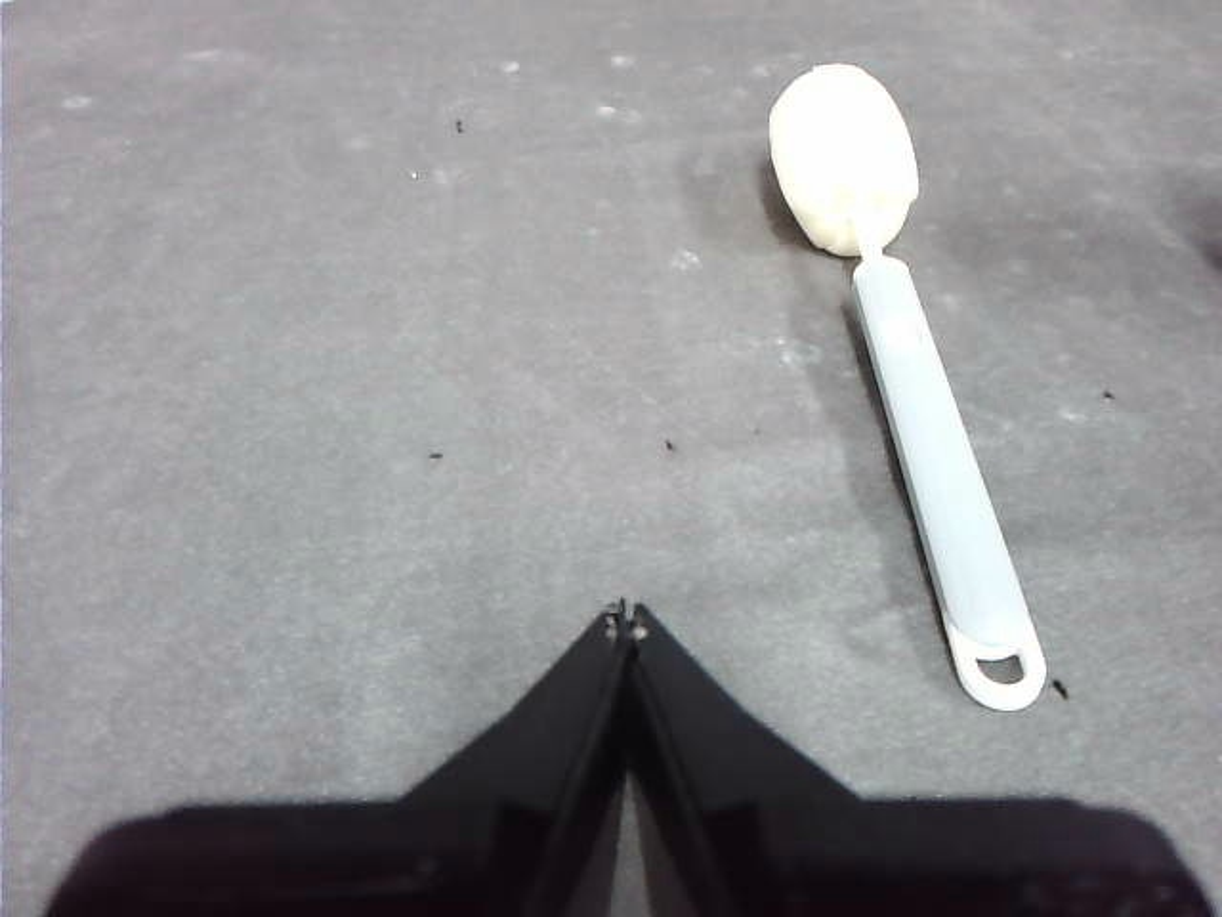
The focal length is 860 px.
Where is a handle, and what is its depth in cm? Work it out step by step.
Pixel: (986, 619)
Opposite edges: (910, 493), (978, 472)
Apparent size = √((978 - 910)² + (493 - 472)²) = 71 px
Physical size ≈ 1.9 cm
Distance from the camera = focal length × physical size / apparent size = 860 × 1.9 / 71 = 23.0 cm
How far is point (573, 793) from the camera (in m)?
0.083
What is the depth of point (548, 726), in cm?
9.2
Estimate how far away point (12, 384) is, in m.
0.296
